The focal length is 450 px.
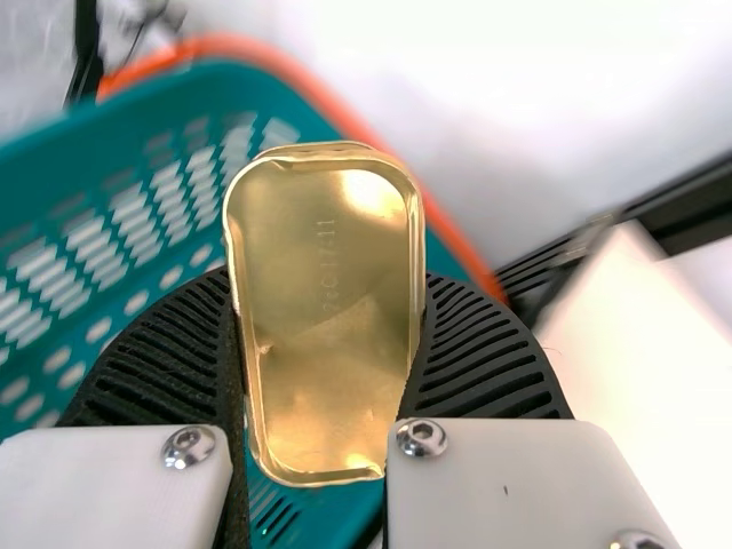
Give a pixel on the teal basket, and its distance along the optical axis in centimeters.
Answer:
(149, 217), 35.6 centimeters

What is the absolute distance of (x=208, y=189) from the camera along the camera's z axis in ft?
1.291

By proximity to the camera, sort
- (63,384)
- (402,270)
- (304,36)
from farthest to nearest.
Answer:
1. (304,36)
2. (63,384)
3. (402,270)

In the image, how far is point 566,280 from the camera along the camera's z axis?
29.2cm

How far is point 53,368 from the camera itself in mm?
367

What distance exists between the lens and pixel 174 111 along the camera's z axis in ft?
0.941

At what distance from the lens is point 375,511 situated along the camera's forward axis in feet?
0.702

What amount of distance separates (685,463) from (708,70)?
0.238 metres

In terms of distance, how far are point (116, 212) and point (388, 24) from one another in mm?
270

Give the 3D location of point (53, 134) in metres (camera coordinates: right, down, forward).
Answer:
(-0.162, -0.069, 0.229)

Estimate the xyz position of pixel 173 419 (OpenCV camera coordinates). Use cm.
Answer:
(-3.4, 2.7, 7.8)

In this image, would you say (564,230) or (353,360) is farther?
(564,230)

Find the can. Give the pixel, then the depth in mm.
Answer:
(326, 309), 111 mm

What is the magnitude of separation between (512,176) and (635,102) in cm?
11.8

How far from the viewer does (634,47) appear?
0.902 ft

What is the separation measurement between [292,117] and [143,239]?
0.163 meters

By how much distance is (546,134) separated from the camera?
0.350 meters

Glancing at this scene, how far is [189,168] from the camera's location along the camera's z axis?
1.144ft

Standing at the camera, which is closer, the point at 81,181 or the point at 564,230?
the point at 81,181
